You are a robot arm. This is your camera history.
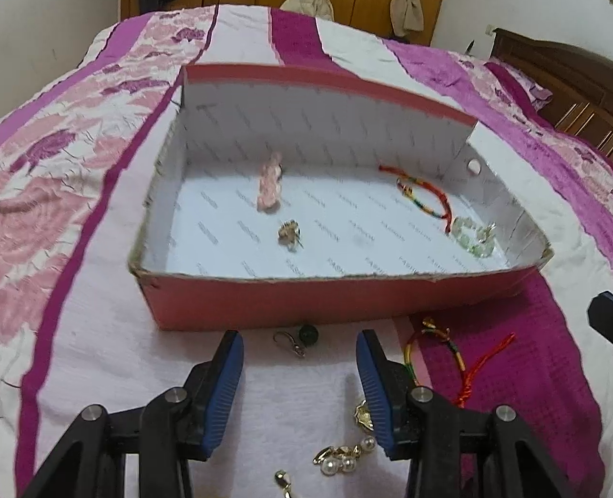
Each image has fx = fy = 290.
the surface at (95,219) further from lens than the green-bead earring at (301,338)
yes

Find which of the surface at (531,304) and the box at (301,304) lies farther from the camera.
the surface at (531,304)

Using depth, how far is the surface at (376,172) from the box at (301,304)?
7.4 inches

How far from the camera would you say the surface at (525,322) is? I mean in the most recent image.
6.9 inches

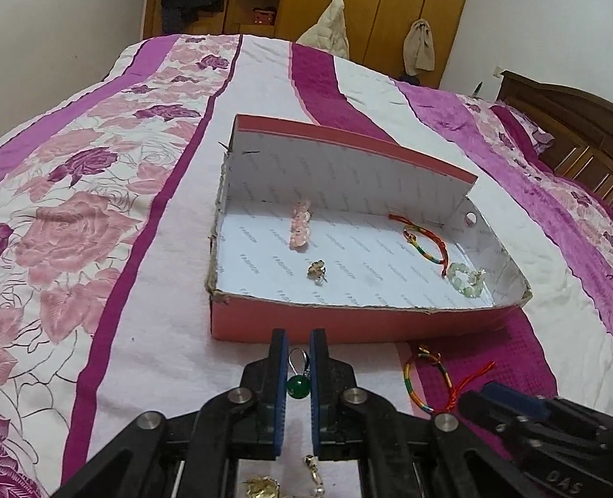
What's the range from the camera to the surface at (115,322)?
6.1 inches

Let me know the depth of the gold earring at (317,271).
8.8 inches

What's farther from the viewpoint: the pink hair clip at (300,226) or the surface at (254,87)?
the surface at (254,87)

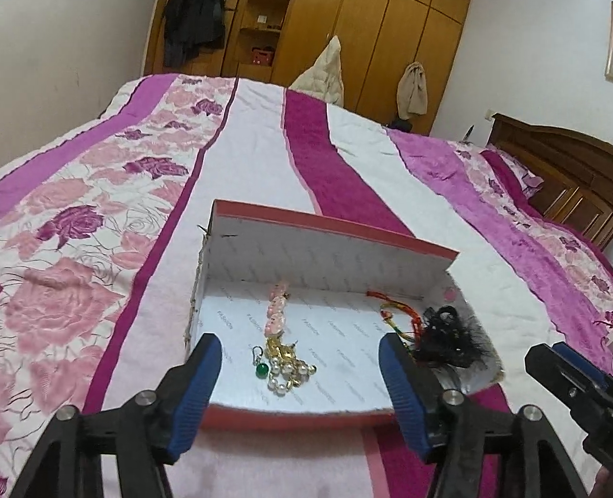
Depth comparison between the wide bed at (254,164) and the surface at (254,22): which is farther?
the surface at (254,22)

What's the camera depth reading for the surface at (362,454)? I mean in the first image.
4.2 inches

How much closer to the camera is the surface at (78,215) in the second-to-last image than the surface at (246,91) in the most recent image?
31.5 inches

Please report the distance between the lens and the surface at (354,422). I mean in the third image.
6.6 inches

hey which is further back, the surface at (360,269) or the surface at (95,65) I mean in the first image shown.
the surface at (95,65)

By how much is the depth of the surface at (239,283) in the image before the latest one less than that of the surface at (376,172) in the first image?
2.6 inches

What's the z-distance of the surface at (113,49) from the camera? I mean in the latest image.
63.2 inches

